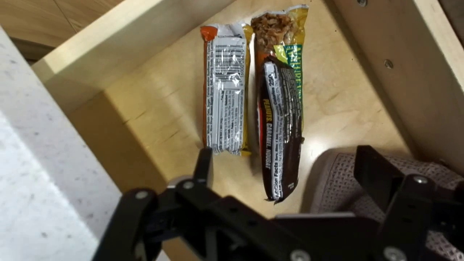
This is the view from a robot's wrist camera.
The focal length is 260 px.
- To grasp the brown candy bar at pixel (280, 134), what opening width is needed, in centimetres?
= 4
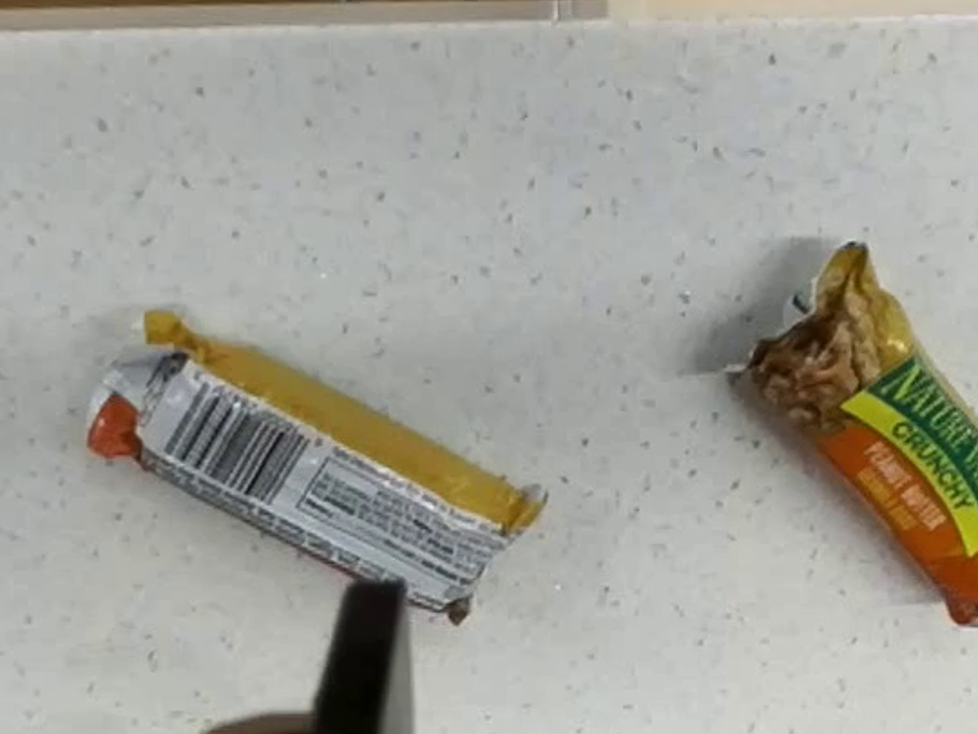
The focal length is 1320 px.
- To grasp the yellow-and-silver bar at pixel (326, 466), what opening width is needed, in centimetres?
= 4
